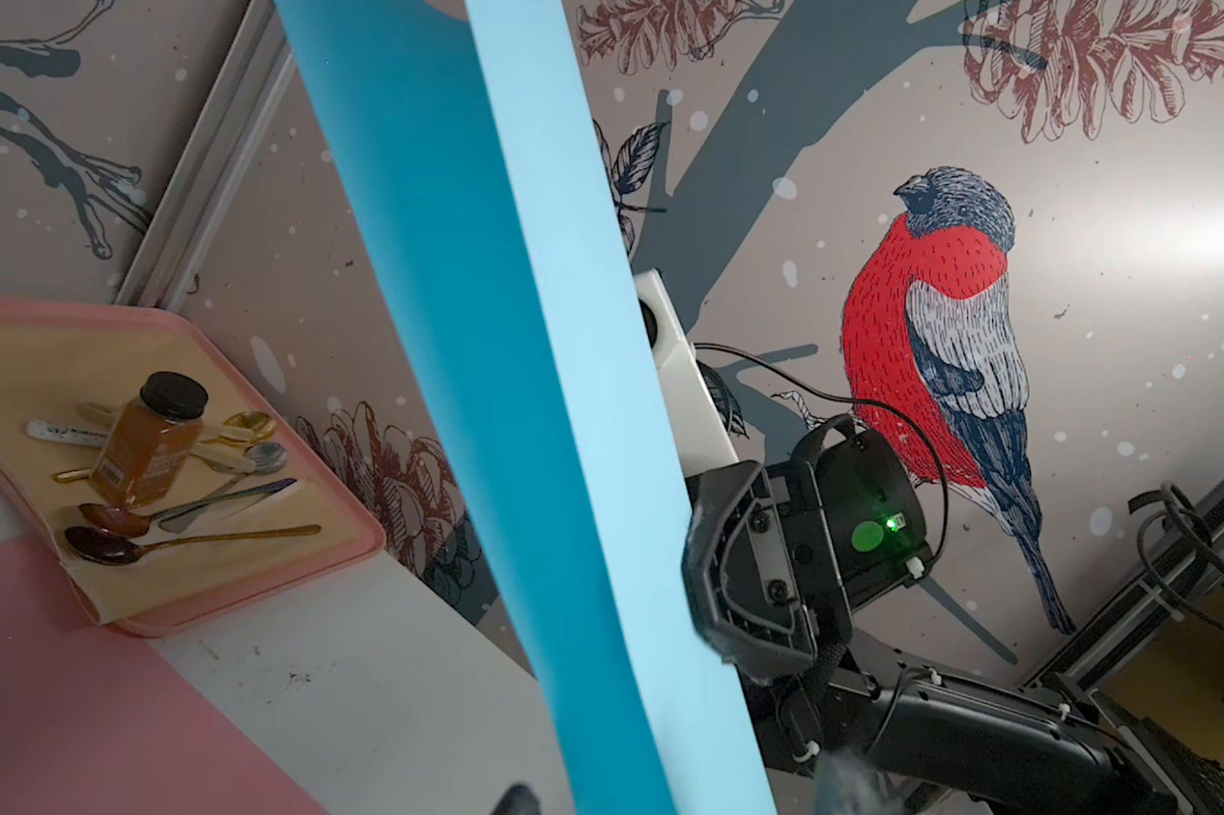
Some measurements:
### Which side edge, left or right, would the jar leave the frame through if it took the shortest horizontal path out?
left

### Turning the photo upside down by flipping it top to bottom, on which side would the jar appear, left or right?
left

